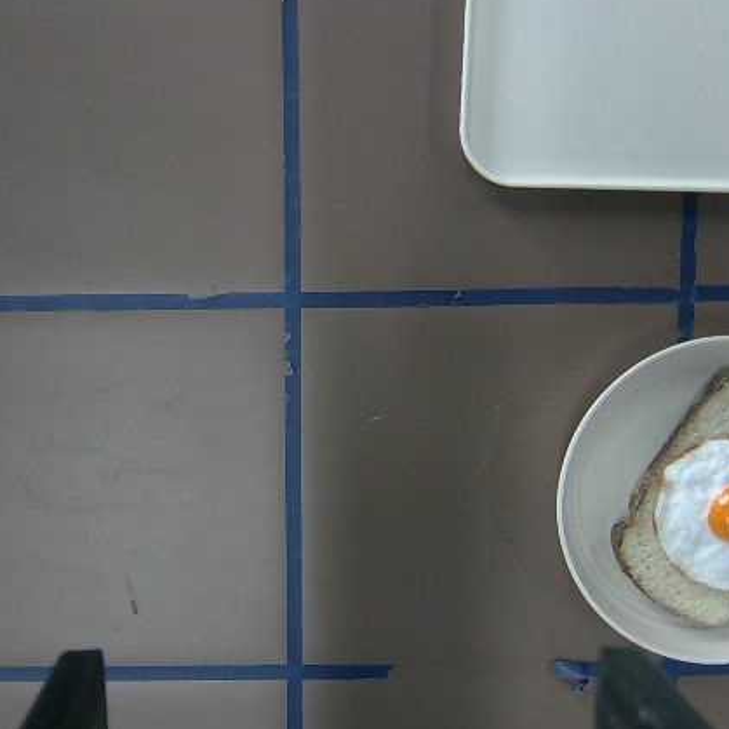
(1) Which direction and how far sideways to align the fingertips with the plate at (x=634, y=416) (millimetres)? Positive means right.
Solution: 200
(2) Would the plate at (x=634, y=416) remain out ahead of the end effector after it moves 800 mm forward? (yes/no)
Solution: No
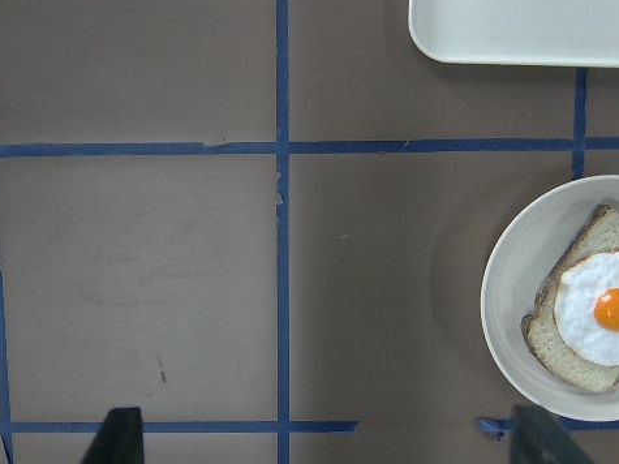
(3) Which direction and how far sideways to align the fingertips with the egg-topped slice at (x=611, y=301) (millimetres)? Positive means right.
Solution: 247
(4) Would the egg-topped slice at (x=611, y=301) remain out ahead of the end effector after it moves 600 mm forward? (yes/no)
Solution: No
